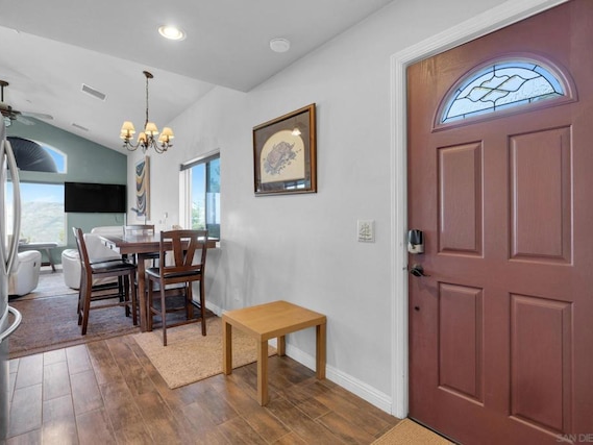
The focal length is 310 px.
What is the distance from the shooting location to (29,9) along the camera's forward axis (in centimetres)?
186

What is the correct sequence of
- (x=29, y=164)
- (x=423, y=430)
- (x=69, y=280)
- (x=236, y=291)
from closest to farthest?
1. (x=423, y=430)
2. (x=236, y=291)
3. (x=69, y=280)
4. (x=29, y=164)

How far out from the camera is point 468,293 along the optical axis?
1.53m

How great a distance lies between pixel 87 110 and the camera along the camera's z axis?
5526mm

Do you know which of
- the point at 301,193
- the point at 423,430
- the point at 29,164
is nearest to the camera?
the point at 423,430

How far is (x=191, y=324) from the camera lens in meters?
3.36

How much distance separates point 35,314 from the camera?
372 cm

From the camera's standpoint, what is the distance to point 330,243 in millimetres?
2209

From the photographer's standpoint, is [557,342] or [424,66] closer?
[557,342]

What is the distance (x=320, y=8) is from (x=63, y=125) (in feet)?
24.3

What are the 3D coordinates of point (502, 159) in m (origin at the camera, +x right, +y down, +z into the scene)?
(0.93, -0.28, 1.38)

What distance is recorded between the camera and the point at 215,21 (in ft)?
6.42

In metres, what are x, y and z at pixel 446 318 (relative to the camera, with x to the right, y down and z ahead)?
(0.78, 0.50, 1.62)

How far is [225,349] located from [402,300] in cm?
133

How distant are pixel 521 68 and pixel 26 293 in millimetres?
6114

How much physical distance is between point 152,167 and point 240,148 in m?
3.53

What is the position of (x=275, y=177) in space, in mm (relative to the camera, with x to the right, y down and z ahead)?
(-178, -385, 2675)

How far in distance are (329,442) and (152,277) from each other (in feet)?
7.45

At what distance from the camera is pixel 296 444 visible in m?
1.59

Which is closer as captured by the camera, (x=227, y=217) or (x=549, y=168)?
(x=549, y=168)

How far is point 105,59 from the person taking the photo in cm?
355

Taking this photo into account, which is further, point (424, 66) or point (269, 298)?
point (269, 298)

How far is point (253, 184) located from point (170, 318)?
6.11 feet
